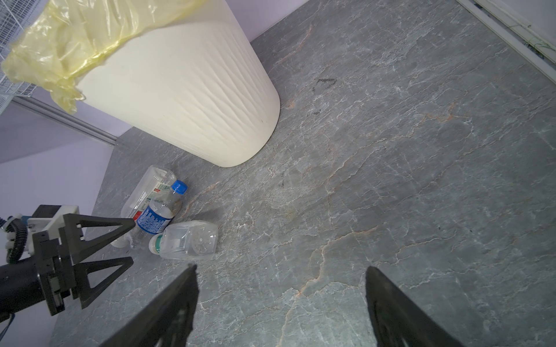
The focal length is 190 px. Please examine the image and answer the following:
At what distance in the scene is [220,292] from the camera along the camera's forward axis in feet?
1.078

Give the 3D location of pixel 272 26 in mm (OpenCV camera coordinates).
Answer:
(-27, -387, 570)

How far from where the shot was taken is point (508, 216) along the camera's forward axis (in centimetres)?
20.2

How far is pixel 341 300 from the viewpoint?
24.4cm

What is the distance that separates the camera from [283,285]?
0.927 feet

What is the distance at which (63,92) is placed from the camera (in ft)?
0.714

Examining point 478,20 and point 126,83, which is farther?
point 478,20

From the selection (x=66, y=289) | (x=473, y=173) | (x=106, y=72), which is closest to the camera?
(x=106, y=72)

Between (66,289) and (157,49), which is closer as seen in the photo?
(157,49)

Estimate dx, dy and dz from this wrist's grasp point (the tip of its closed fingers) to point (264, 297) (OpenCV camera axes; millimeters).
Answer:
(-23, 131, 195)

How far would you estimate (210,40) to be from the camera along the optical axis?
0.804 feet

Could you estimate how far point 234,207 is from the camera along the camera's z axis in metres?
0.381

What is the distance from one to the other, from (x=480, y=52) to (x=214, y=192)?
49.5 centimetres

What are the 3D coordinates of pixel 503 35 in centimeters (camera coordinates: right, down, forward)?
(30.4, -17.0, 26.6)

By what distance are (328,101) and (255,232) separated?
0.261 meters

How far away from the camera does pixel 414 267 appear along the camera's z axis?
222mm

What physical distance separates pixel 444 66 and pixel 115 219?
21.41 inches

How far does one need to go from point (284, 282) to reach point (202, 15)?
1.130 feet

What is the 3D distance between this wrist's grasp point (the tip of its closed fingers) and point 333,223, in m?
0.204

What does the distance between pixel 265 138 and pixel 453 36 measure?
1.116 ft

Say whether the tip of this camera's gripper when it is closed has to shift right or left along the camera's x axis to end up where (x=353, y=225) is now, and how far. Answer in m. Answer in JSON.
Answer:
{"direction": "right", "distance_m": 0.100}

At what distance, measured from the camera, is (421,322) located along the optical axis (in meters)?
0.062

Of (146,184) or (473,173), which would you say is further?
(146,184)

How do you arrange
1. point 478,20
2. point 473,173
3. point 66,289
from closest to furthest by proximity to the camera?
point 473,173 → point 66,289 → point 478,20

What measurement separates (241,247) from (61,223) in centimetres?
27.8

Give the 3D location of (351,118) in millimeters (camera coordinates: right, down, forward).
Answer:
(119, -78, 331)

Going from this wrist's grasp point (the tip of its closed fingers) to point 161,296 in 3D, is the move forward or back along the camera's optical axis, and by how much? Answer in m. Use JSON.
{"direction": "back", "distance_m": 0.022}
